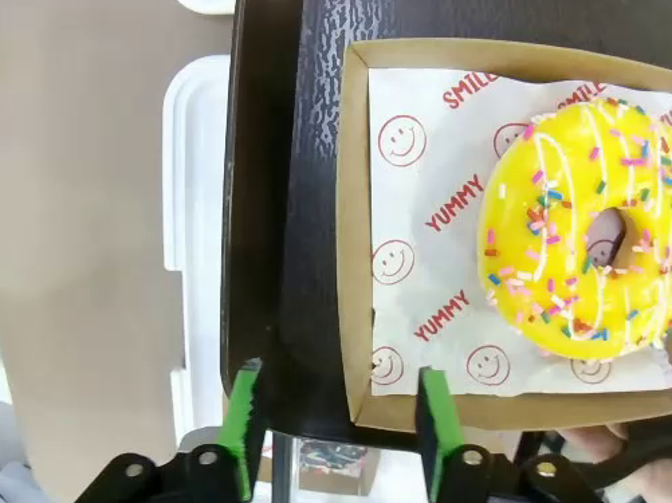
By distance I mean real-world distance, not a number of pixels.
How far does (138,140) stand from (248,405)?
13.69 inches

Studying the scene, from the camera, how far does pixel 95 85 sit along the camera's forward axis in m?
0.392

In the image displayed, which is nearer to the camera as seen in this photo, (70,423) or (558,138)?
(558,138)

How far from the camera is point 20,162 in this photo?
41.8cm

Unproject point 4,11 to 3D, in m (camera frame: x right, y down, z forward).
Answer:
(-0.340, -0.256, 0.378)

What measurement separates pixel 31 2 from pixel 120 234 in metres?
0.262

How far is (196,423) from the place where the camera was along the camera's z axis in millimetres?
449

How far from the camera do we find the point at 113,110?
396mm

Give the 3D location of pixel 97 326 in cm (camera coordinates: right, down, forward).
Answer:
(-24.4, 7.5, 45.4)

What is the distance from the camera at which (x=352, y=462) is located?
1.376 feet

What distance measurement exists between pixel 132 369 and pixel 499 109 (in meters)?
0.439

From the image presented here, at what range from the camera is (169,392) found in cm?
46.3

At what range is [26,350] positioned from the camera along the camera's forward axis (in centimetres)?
47.4

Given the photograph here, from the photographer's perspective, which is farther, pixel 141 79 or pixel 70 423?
pixel 70 423

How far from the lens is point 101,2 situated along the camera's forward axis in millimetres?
371

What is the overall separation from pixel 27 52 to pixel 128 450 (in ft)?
1.466

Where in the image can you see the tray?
(289, 146)

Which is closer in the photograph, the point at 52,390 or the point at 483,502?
the point at 483,502
